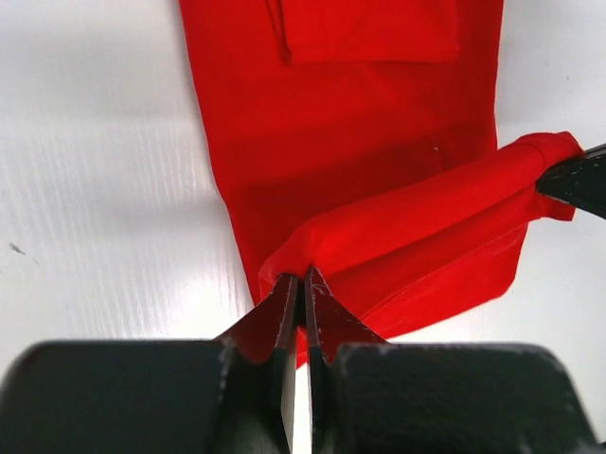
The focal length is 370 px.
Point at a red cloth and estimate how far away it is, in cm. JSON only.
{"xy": [358, 167], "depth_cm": 22.1}
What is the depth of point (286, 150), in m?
0.207
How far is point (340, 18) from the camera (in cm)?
19.2
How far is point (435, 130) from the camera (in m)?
0.233
